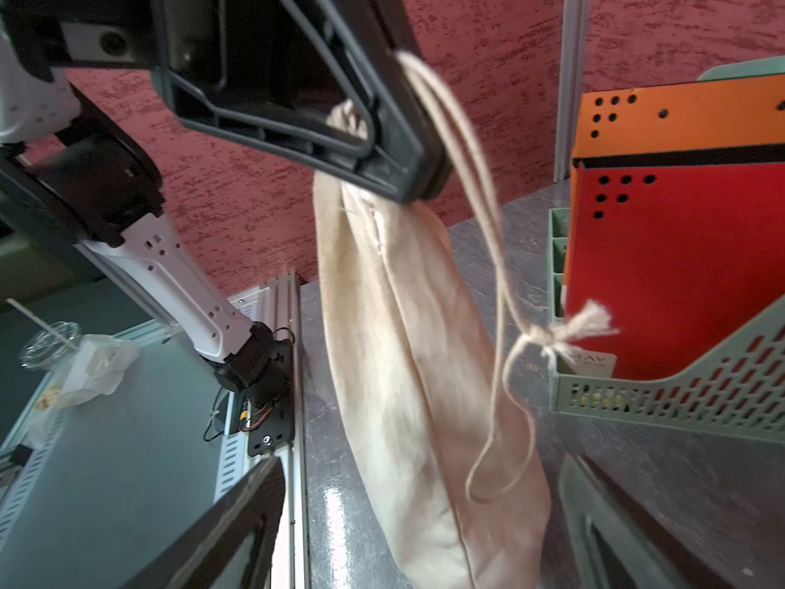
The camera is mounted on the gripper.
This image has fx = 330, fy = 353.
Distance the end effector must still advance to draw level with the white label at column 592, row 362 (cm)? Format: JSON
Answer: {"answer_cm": 26.0}
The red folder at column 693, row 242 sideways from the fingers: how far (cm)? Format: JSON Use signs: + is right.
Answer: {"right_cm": 21.6}
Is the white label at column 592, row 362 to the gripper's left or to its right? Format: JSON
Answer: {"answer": "right"}
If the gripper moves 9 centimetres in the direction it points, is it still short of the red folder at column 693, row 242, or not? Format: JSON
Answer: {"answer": true}
